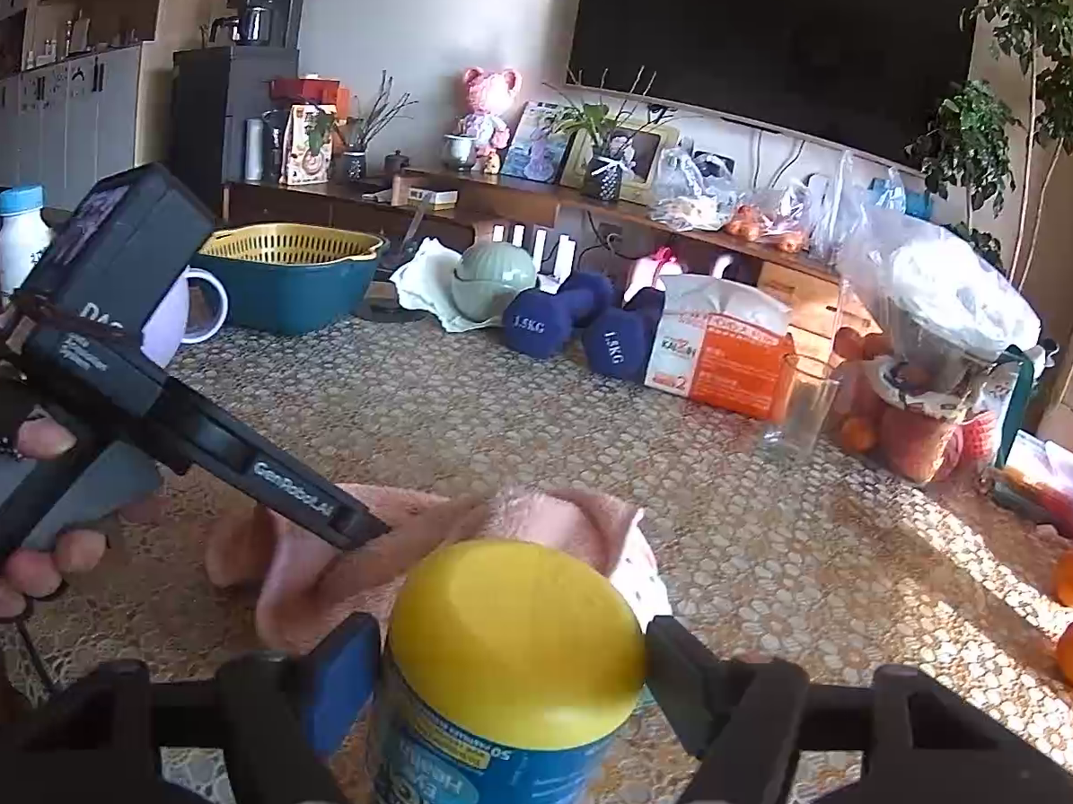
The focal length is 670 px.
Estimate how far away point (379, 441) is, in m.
0.438
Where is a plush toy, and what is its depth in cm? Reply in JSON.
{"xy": [492, 91], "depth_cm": 193.5}
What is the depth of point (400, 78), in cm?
213.4
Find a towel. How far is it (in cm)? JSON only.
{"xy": [312, 586], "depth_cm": 26.9}
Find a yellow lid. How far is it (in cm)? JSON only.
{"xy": [512, 638], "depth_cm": 11.4}
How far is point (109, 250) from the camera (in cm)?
15.9
